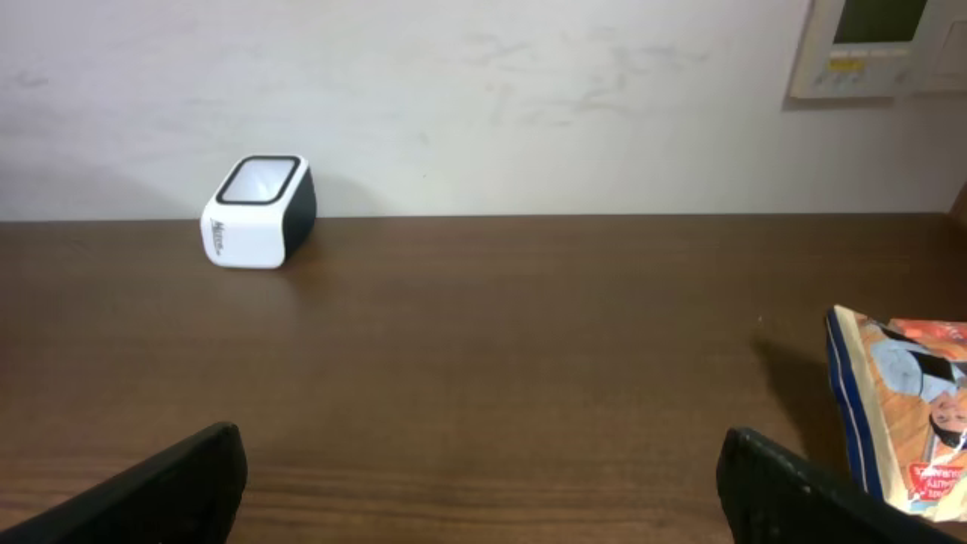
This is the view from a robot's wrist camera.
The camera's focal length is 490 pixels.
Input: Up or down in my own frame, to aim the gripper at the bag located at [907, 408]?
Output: Down.
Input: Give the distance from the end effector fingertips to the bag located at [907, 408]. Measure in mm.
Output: 288 mm.
